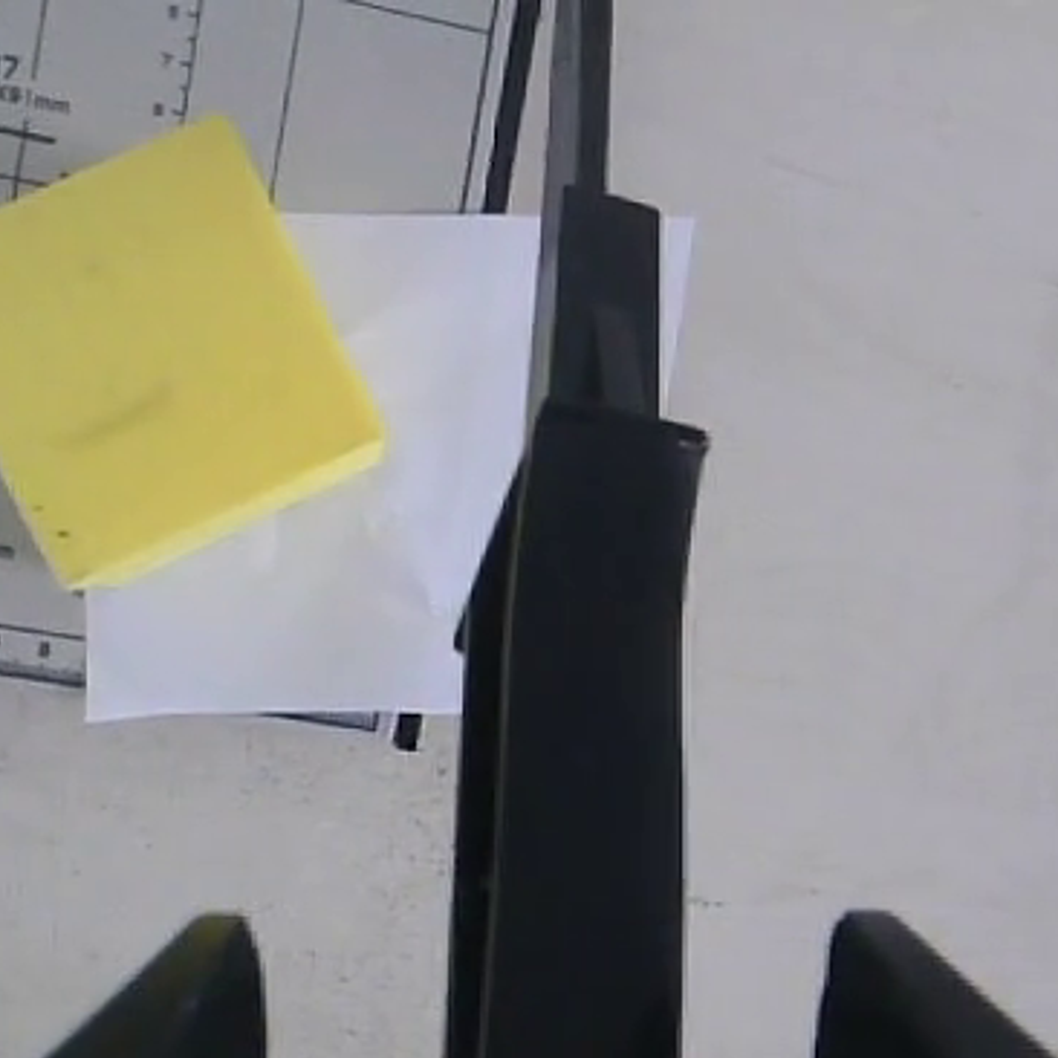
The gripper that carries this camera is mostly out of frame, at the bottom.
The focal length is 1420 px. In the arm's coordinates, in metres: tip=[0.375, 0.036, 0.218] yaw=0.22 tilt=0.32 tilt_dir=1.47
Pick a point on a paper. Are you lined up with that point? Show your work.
Paper: at (322, 608)
Going straight down, the gripper lands at: (545, 1010)
Offset right in the picture ≈ -0.026 m
Offset up in the picture ≈ 0.027 m
Picture right, in the arm's axes = (cos(yaw), sin(yaw)) = (cos(0.22), sin(0.22)) = (0.976, 0.218)
Picture up, in the arm's axes = (-sin(yaw), cos(yaw)) = (-0.218, 0.976)
Move = offset right × picture right + offset up × picture up = -0.026 × (0.976, 0.218) + 0.027 × (-0.218, 0.976) = (-0.031, 0.021) m
Goal = tip + move = (0.375, 0.036) + (-0.031, 0.021) = (0.344, 0.057) m
Distance to move = √((-0.031)² + 0.021²) = 0.037 m
Lined up (within 0.02 m)? 0.037 ≥ 0.02, so no
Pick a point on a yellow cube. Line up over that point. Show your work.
Yellow cube: at (131, 330)
Going straight down, the gripper lands at: (545, 1010)
Offset right in the picture ≈ -0.056 m
Offset up in the picture ≈ 0.075 m
Picture right, in the arm's axes = (cos(yaw), sin(yaw)) = (cos(0.22), sin(0.22)) = (0.976, 0.218)
Picture up, in the arm's axes = (-sin(yaw), cos(yaw)) = (-0.218, 0.976)
Move = offset right × picture right + offset up × picture up = -0.056 × (0.976, 0.218) + 0.075 × (-0.218, 0.976) = (-0.071, 0.061) m
Goal = tip + move = (0.375, 0.036) + (-0.071, 0.061) = (0.304, 0.097) m
Distance to move = √((-0.071)² + 0.061²) = 0.094 m
Already lined up (within 0.02 m)? 0.094 ≥ 0.02, so no
